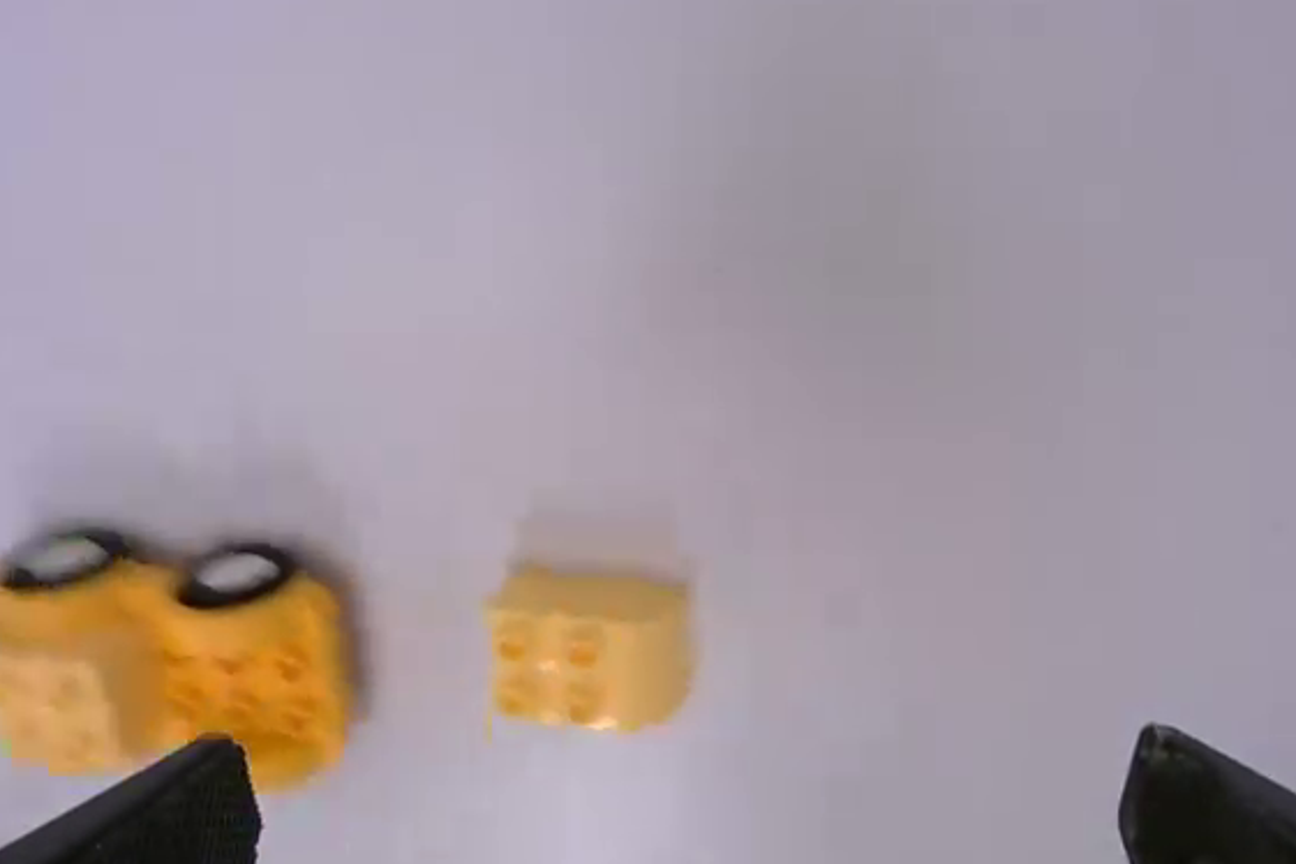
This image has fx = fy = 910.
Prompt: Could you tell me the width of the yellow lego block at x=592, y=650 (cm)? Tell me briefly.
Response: Close to 5.0 cm.

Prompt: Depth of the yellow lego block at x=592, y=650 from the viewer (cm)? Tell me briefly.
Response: About 21.2 cm from the camera.

